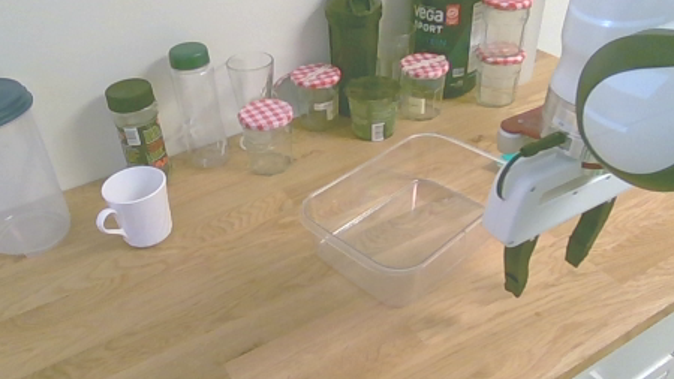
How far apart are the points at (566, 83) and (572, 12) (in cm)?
5.6
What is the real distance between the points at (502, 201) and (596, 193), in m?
0.11
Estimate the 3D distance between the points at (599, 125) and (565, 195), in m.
0.17
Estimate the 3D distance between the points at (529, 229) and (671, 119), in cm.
20.7
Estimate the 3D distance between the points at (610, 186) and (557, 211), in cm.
6.8
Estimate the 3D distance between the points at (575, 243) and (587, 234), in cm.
2.2
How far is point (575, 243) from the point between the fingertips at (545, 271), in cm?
4.5
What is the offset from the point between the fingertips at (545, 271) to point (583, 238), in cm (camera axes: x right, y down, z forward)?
3.6, -3.6, -0.8
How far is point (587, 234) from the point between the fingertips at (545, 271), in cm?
5.8
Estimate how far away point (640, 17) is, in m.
0.42
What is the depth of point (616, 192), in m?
0.57
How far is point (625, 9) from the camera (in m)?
0.42
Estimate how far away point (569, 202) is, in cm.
53.7
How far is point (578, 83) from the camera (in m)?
0.47
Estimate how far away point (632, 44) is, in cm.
35.2
